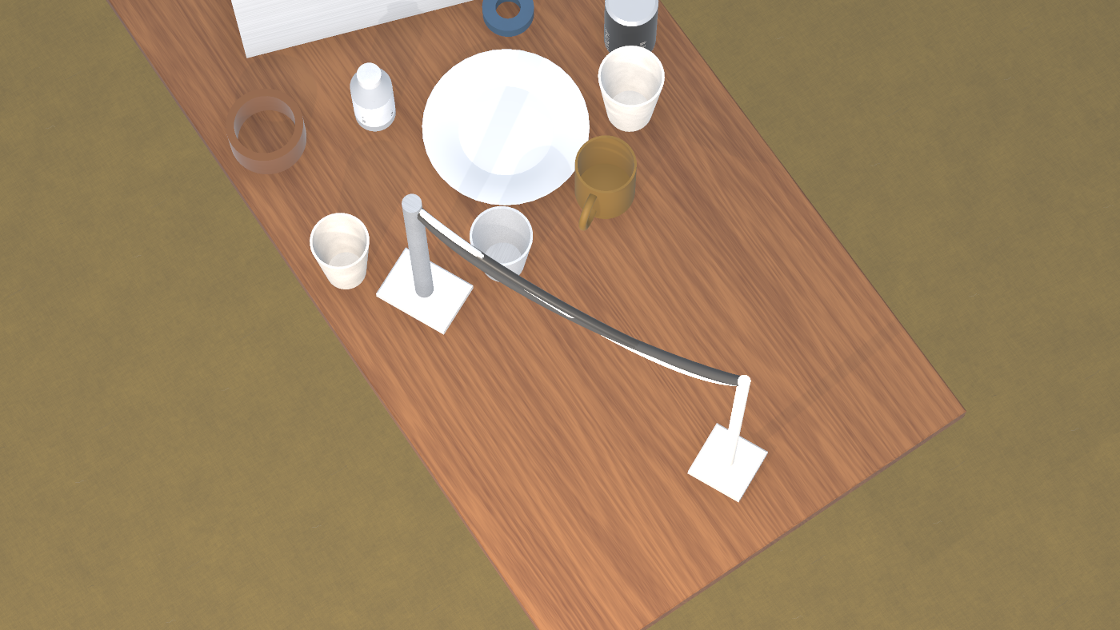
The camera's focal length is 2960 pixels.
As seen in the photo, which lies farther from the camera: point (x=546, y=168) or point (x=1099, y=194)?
Probably point (x=1099, y=194).

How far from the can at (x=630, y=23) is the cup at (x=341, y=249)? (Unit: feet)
Approximately 1.5 feet.

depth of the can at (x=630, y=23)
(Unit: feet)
I'd estimate 11.9 feet.

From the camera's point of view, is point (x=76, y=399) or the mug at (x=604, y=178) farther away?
The farther one is point (x=76, y=399).

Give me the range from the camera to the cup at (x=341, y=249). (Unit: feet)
I'd say 12.0 feet.

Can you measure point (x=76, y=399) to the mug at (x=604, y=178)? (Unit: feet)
Just about 3.9 feet.

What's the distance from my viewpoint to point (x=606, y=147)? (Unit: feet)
12.0 feet or so.

